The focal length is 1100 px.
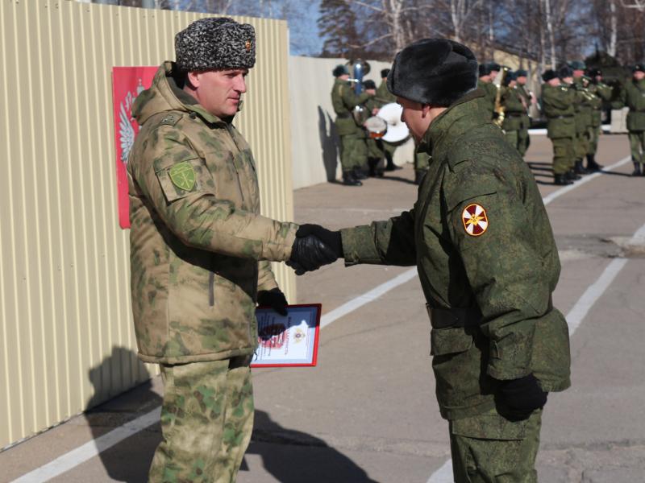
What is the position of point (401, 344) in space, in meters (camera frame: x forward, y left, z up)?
(7.65, -0.55, -0.72)

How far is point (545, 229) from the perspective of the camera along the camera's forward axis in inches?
135

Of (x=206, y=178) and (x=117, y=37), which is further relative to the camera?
(x=117, y=37)

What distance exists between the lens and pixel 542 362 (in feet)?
11.1

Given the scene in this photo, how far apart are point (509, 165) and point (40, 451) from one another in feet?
10.7

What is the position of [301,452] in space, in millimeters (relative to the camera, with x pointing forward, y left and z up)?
(5527, 107, -1062)

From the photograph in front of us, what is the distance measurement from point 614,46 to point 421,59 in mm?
49868

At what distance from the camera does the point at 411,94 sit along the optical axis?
3488 millimetres

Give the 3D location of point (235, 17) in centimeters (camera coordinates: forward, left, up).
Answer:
(741, 59, 151)

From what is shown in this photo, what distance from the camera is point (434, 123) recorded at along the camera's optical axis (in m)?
3.47

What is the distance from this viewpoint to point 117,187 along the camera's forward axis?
20.6 ft

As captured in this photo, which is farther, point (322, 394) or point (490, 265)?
point (322, 394)

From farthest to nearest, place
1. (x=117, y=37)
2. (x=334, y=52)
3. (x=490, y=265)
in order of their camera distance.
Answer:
(x=334, y=52) → (x=117, y=37) → (x=490, y=265)

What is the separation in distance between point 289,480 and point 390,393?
4.87ft

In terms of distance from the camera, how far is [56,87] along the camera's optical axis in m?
5.76

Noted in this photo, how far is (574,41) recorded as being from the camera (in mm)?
57938

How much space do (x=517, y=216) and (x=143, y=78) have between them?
3748 mm

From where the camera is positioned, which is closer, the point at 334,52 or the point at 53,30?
the point at 53,30

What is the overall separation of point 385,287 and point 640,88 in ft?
36.2

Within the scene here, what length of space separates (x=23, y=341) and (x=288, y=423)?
4.82 ft

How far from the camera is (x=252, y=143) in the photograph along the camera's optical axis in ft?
25.2

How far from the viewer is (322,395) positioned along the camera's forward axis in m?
6.47

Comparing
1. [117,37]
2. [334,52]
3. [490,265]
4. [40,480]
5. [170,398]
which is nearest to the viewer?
[490,265]
